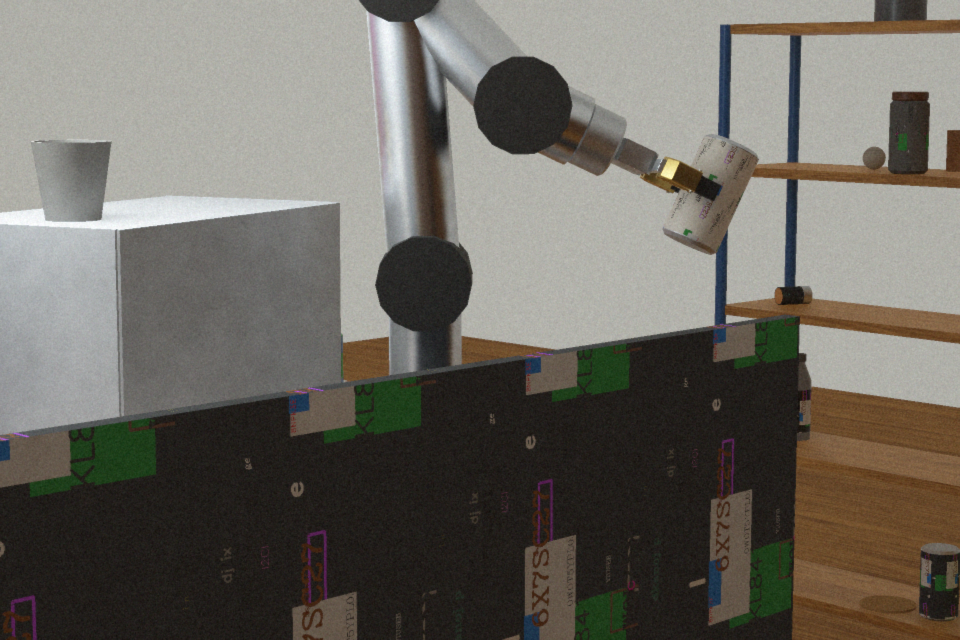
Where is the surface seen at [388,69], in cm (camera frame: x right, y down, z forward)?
(-10.0, -27.3, 203.8)

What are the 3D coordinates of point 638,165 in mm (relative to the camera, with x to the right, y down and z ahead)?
(173, -169, 2048)

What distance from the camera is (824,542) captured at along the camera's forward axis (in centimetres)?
479.4

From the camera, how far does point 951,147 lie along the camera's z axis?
3203mm

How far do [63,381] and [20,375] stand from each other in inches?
2.16

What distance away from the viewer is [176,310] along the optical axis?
192.4 cm

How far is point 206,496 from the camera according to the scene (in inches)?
58.64

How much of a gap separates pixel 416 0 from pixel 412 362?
1.300 feet

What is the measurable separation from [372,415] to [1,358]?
0.502 m

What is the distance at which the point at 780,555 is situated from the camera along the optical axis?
205.9cm

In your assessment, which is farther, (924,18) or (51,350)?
(924,18)

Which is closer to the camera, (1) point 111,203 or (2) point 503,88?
(2) point 503,88

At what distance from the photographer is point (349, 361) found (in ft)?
25.408

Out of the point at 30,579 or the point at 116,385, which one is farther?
the point at 116,385

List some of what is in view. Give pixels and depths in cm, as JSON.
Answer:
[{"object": "cup", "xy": [72, 178], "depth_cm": 190.8}]

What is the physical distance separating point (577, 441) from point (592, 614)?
178mm

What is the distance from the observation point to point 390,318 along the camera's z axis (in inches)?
82.70

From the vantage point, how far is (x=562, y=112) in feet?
6.561
